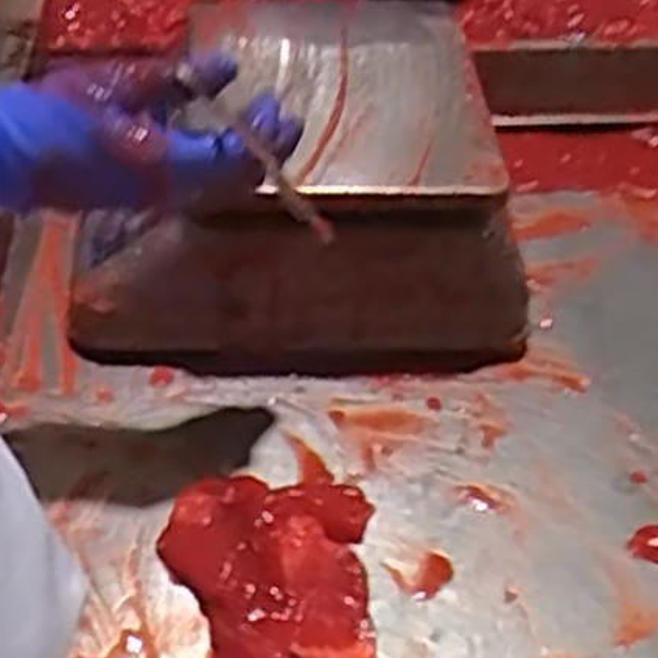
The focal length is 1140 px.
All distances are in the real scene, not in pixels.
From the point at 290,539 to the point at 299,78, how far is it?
28.5cm

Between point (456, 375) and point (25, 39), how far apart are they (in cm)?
45.8

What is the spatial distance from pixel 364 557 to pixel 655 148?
1.471 feet

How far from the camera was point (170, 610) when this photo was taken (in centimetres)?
57.7

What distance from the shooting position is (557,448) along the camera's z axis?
68.5 centimetres

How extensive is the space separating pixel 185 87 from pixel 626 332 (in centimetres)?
37.8

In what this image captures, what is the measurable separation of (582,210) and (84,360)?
15.65 inches

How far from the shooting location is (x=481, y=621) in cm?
59.0

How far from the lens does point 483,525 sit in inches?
25.15

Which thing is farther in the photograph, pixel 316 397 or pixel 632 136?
pixel 632 136

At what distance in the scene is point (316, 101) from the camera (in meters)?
0.695

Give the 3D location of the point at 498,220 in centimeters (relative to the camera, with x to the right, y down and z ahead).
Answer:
(9.6, -6.2, 65.5)

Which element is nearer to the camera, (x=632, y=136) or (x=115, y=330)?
(x=115, y=330)

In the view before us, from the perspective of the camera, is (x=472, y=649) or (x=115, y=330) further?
(x=115, y=330)

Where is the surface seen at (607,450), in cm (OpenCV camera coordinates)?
(16.4, 7.2, 68.5)

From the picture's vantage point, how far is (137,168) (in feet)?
1.685

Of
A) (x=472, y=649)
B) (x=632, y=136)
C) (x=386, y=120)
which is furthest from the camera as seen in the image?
(x=632, y=136)

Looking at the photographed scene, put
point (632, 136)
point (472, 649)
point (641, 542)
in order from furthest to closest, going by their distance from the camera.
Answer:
point (632, 136)
point (641, 542)
point (472, 649)

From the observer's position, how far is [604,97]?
2.935 feet

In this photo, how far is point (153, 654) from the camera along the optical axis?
561 millimetres

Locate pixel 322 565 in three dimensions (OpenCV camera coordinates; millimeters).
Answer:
(-3, 122, 590)

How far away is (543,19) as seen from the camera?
98.1 centimetres

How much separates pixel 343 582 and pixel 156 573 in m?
0.098
